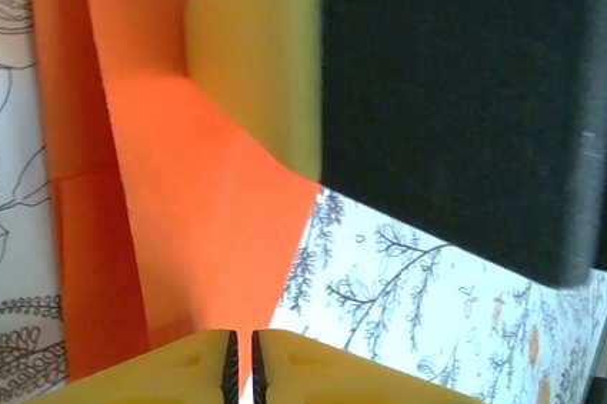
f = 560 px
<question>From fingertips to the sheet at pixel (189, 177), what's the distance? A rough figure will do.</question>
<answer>Around 0.04 m to the sheet at pixel (189, 177).</answer>
